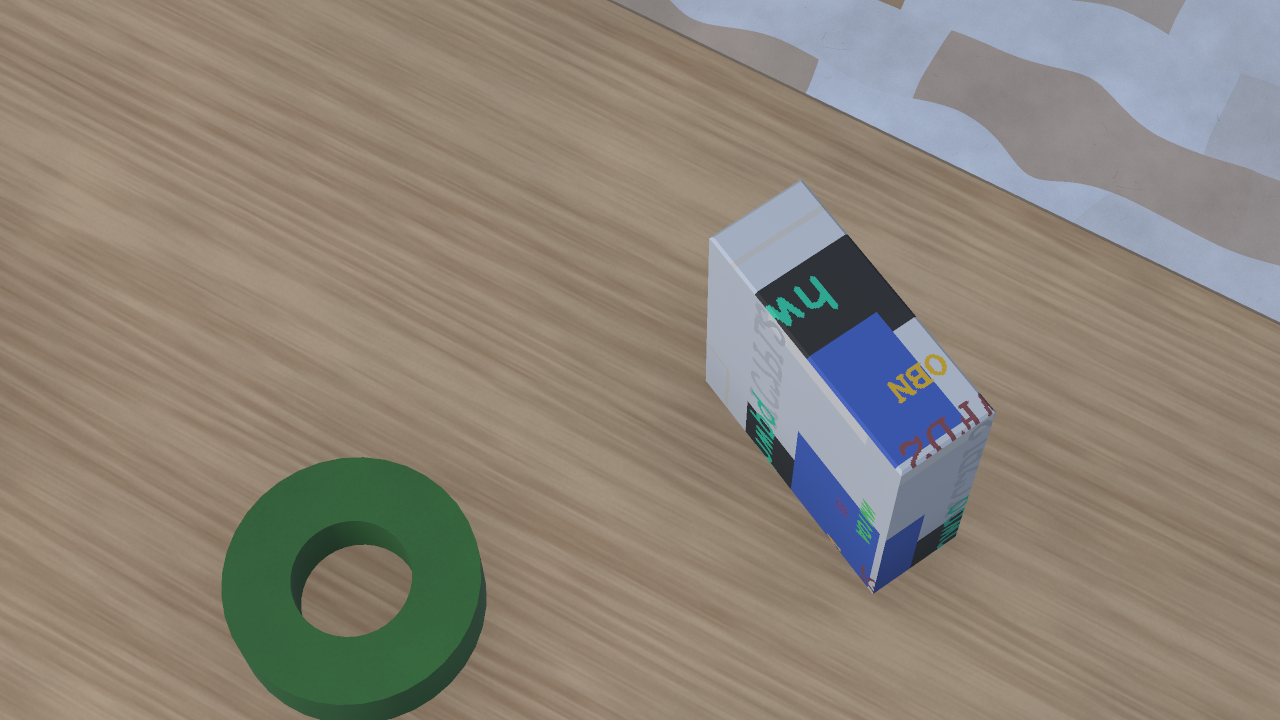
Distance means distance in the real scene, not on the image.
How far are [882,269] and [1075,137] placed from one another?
29.04 inches

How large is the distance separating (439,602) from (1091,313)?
0.664 feet

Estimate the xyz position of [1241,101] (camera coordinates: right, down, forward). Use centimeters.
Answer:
(35.8, -15.4, 137.5)

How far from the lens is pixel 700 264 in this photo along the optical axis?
0.663 metres

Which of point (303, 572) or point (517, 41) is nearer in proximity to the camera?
point (303, 572)

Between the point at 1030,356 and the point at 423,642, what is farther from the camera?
the point at 1030,356

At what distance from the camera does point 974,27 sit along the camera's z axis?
139.9cm

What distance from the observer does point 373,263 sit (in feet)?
2.181

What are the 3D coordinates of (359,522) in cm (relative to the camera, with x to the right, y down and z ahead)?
(-7.4, 4.3, 61.4)

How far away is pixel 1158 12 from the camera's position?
1401 millimetres

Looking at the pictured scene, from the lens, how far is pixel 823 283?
56.1 centimetres

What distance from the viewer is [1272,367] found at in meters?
0.647

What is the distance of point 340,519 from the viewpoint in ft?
2.011

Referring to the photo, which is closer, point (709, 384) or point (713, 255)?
point (713, 255)

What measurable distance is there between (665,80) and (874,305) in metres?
0.156

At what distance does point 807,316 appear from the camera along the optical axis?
0.557m

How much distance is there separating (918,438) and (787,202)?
0.069 metres
